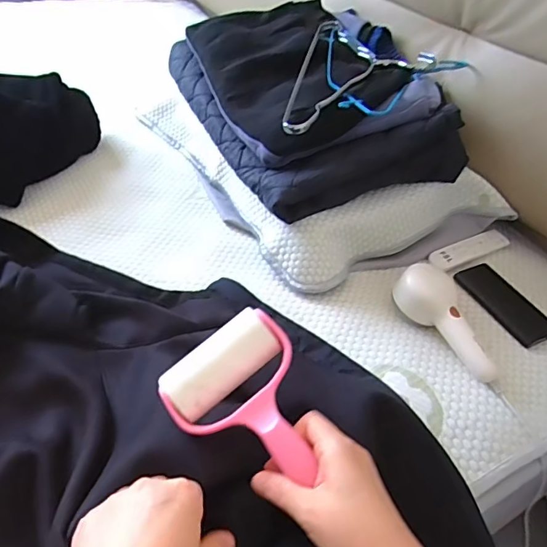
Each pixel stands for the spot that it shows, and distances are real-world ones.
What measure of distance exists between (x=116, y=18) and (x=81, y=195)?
105.2 cm

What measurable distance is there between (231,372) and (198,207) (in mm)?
464

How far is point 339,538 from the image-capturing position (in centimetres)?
33.0

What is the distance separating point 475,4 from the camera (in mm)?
786

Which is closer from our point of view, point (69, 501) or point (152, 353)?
point (69, 501)

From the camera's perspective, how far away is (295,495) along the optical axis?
0.35 meters

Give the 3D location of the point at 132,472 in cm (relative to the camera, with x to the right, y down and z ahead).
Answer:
(-11.2, 15.7, 38.7)

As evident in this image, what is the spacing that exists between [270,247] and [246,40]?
42.9 cm

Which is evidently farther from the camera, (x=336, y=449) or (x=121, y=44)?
(x=121, y=44)

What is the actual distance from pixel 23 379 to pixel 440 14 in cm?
86.1

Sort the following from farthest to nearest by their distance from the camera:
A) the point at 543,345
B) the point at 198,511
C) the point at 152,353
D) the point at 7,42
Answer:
1. the point at 7,42
2. the point at 543,345
3. the point at 152,353
4. the point at 198,511

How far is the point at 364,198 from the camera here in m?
0.73

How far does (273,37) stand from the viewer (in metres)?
0.90

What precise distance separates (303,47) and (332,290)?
0.44 meters

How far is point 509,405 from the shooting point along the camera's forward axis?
57.7cm

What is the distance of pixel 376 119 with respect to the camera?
2.173 ft

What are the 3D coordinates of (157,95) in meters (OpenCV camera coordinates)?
(-0.256, -0.393, 1.077)

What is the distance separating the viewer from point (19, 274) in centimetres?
57.5

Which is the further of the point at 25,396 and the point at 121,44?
the point at 121,44

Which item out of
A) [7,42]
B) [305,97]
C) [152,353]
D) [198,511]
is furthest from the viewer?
[7,42]

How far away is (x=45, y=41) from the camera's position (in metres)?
1.38

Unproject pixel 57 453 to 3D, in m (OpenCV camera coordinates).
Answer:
(-0.188, 0.157, 0.425)

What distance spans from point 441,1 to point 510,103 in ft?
0.74
